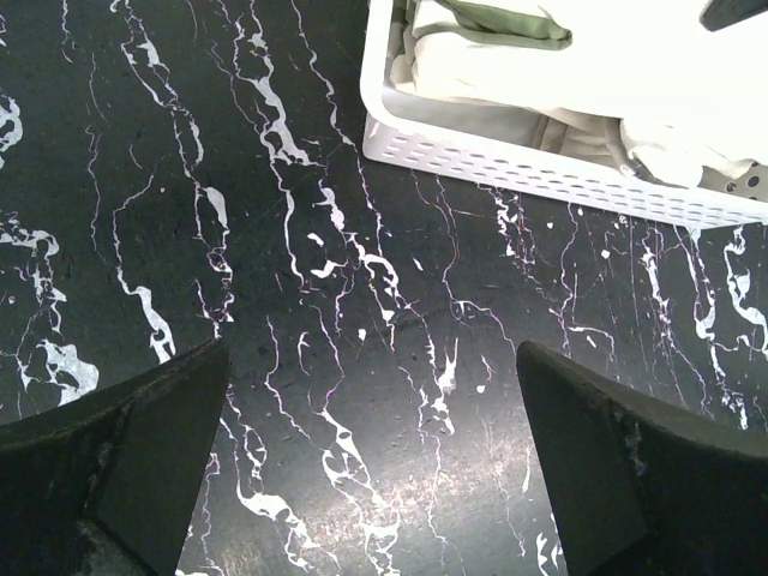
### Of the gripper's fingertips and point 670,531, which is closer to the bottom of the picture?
point 670,531

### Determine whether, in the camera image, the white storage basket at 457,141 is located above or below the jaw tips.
above

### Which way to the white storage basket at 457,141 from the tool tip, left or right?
right

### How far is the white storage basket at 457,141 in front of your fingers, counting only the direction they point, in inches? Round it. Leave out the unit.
5

